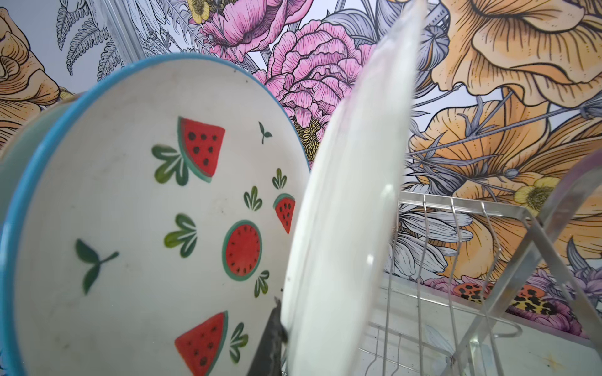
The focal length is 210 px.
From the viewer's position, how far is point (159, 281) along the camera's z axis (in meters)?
0.092

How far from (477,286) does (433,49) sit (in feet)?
1.440

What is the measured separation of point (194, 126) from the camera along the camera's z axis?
0.105 metres

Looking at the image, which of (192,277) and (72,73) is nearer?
(192,277)

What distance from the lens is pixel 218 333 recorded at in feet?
0.398

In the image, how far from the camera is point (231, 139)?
0.418 ft

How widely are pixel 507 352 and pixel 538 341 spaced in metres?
0.066

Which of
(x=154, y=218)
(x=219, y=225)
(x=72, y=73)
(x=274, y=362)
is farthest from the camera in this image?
(x=72, y=73)

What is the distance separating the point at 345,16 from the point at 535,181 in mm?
365

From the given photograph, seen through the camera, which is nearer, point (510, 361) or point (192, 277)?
point (192, 277)

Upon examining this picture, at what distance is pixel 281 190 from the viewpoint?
17.1 centimetres

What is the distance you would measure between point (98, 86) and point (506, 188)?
1.566 ft

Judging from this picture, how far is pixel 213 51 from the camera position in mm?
462

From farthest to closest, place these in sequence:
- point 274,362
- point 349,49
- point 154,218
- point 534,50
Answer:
point 349,49 → point 534,50 → point 154,218 → point 274,362

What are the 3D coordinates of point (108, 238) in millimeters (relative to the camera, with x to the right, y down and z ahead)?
(-67, 13, 76)

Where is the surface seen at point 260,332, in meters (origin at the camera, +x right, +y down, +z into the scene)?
(-0.025, 0.091, 0.154)

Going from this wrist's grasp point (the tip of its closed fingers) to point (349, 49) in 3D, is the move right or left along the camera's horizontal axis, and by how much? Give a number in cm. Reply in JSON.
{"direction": "right", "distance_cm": 8.9}

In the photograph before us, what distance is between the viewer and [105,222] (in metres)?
0.075

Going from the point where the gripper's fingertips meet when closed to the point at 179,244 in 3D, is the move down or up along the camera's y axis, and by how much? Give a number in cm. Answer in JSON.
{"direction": "up", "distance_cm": 3.0}

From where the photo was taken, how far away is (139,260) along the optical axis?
0.085 m

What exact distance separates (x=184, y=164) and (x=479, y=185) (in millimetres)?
433

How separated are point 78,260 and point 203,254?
1.96 inches

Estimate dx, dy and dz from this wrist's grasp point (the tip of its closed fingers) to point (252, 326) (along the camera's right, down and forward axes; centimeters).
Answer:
(-2.9, 3.3, 5.3)

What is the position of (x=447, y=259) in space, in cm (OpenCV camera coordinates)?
(32.2, 11.9, 44.4)

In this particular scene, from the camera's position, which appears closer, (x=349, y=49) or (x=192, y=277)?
(x=192, y=277)

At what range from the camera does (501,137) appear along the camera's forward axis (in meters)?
0.305

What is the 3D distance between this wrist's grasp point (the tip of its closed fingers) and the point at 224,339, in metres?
0.058
